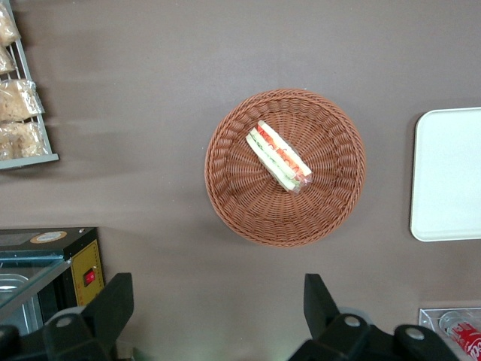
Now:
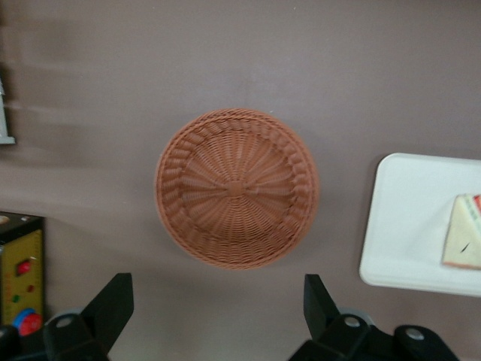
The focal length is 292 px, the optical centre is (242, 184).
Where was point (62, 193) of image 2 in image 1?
[111, 201]
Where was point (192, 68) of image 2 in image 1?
[222, 57]
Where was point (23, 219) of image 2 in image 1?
[80, 231]
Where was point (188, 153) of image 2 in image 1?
[231, 141]
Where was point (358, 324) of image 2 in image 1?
on the gripper
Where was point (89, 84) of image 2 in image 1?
[123, 90]
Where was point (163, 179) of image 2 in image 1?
[212, 170]
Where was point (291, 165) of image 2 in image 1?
[332, 138]
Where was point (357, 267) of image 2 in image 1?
[408, 226]
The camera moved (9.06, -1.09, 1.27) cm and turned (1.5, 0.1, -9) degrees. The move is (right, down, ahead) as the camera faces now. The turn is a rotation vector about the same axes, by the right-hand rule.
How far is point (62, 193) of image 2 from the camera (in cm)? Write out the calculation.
Match in image 1: (111, 201)
Lens distortion: small
Without the rotation = (111, 201) rotated by (-1.5, -0.1, 9) degrees = (109, 188)
Parallax in x = 109 - 62 = 47 px
Pixels from centre = 109 - 242 = -133 px
Depth = (focal length * move right - pixels from centre * move ahead) / parallax = (292 * 9.06 - (-133) * 1.27) / 47 = (2645.52 - (-168.91)) / 47 = 2814.43 / 47 = 59.9 cm
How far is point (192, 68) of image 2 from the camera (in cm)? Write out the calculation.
Match in image 1: (222, 57)
Lens distortion: small
Without the rotation = (222, 57) rotated by (-1.5, -0.1, 9) degrees = (241, 64)
Parallax in x = 241 - 192 = 49 px
Pixels from centre = 241 - 242 = -1 px
Depth = (focal length * move right - pixels from centre * move ahead) / parallax = (292 * 9.06 - (-1) * 1.27) / 49 = (2645.52 - (-1.27)) / 49 = 2646.79 / 49 = 54.0 cm
